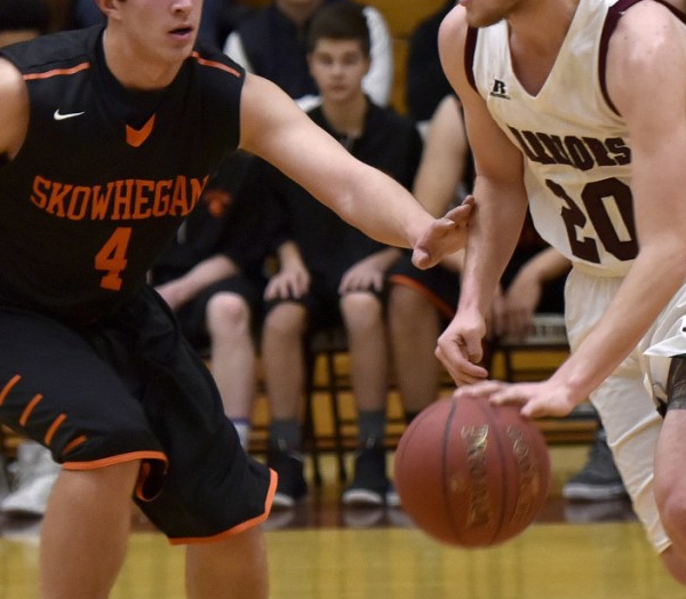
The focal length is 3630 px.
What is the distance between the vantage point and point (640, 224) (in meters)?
6.43

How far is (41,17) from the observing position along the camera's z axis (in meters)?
16.6

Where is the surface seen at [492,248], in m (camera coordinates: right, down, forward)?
(0.30, -0.10, 7.35)

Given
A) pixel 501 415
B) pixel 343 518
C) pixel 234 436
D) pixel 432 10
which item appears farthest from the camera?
pixel 432 10

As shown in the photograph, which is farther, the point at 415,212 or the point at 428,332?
the point at 428,332

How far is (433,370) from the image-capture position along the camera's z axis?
1481cm

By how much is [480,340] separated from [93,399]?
0.87 m

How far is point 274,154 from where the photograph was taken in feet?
25.9

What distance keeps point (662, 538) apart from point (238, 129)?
1367mm

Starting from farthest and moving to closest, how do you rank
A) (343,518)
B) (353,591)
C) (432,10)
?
(432,10)
(343,518)
(353,591)

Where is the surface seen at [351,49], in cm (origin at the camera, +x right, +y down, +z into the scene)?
(4, -102, 1488)

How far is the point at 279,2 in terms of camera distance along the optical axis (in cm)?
1743

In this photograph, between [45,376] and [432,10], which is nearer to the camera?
[45,376]

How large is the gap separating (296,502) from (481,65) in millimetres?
7792

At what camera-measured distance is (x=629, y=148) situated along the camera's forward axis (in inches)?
274

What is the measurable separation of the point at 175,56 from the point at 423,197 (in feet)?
23.5

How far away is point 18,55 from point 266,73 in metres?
9.61

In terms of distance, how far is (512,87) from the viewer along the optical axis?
23.1 ft

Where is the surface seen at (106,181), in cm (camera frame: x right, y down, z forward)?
(-49, -25, 761)

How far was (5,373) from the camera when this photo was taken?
24.8ft

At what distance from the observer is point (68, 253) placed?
25.3 ft

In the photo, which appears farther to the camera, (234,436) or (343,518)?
(343,518)

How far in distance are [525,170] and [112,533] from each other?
1.14 meters
